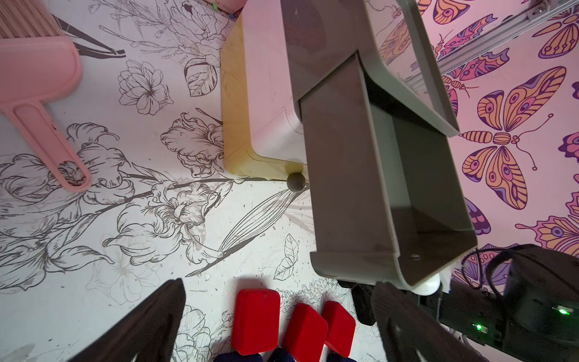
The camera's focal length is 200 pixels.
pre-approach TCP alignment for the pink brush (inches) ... 9 to the left / 3 up
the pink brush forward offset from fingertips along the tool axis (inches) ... 6
